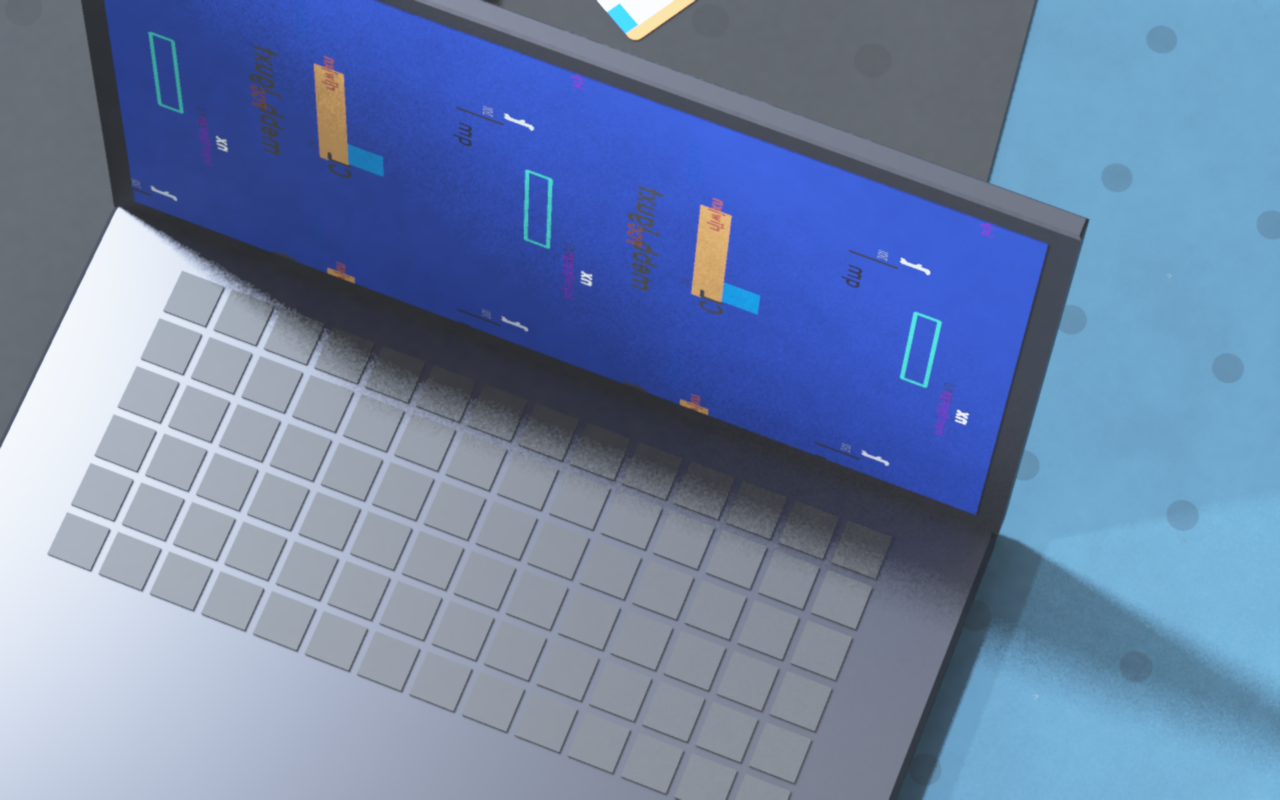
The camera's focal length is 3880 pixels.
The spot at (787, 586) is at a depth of 1.3 meters.
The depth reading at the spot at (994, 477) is 1.3 meters.
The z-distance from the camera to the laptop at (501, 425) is 1.3 meters.
